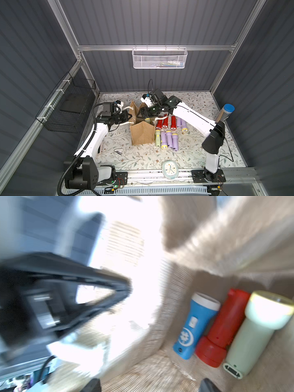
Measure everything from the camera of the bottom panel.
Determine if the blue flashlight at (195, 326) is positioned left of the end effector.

no

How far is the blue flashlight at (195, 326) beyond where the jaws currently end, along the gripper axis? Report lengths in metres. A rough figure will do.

0.16 metres

